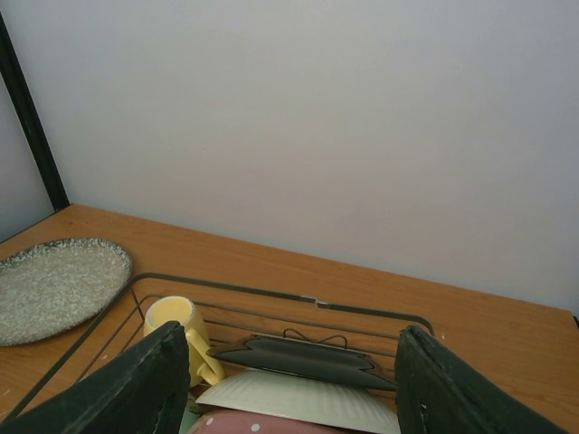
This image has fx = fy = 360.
- Would cropping away the left half of this picture keep the mug at (174, 307) in view?
- No.
- If the mug at (174, 307) were moved to the opposite side of the gripper, would it then be to the right of the gripper from the camera's view?
- Yes.
